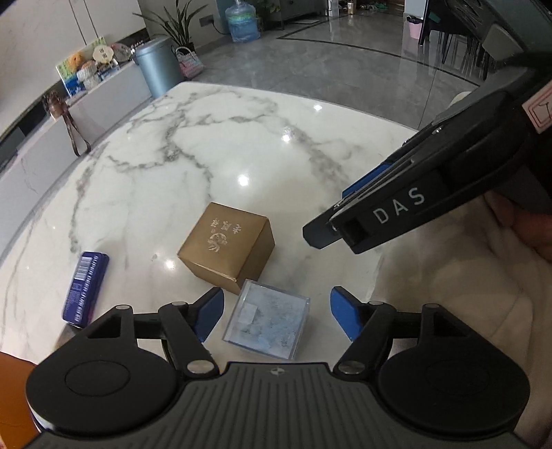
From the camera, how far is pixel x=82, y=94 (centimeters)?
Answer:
Estimated at 107.4cm.
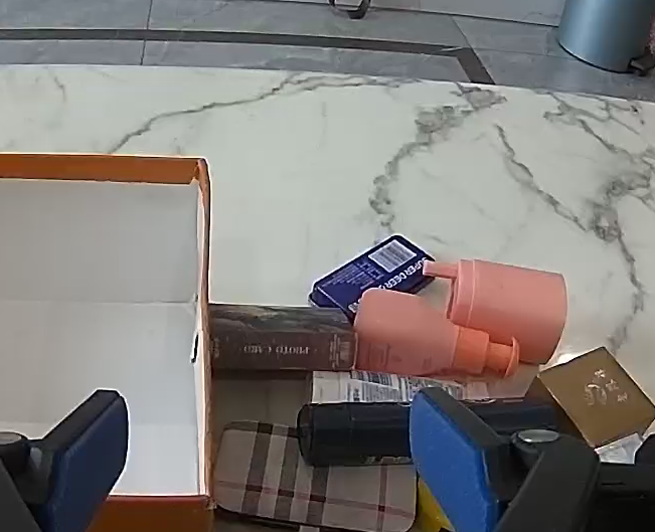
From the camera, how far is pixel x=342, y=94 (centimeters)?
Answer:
Estimated at 70.4cm.
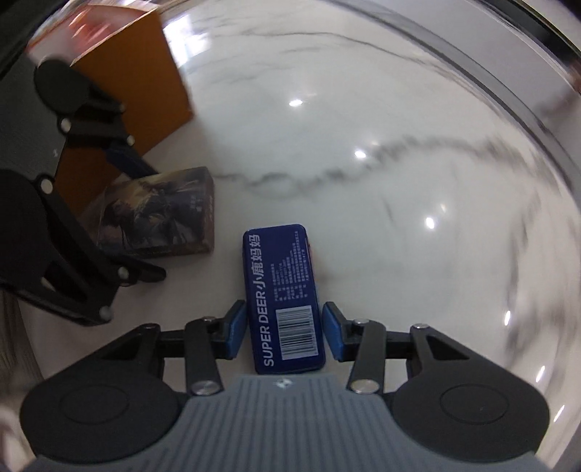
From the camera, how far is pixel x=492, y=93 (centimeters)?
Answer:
Estimated at 81.7cm.
